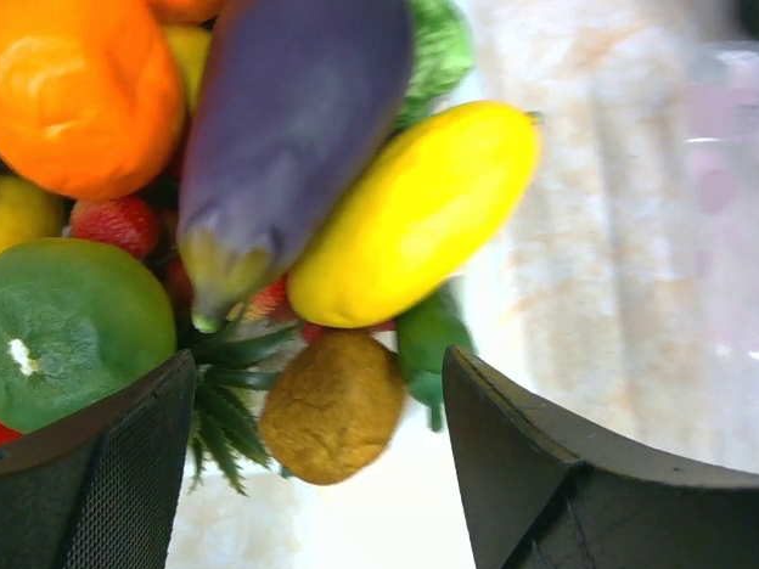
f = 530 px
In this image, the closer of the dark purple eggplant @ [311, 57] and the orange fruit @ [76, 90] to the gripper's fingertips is the dark purple eggplant.
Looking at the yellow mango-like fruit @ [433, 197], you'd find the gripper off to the left in this shot.
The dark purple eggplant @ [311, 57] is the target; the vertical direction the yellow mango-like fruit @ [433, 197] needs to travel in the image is up.
